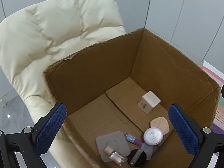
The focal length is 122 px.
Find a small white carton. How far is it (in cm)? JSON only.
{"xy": [149, 101], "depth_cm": 35.8}
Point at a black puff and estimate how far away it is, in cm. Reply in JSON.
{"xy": [137, 157], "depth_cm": 25.9}
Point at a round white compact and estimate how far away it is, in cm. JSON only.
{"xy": [153, 136], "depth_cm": 29.8}
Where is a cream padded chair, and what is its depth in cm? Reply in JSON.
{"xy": [54, 38], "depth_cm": 37.1}
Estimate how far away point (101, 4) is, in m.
0.436
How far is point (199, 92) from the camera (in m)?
0.274
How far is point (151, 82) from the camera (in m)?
0.410
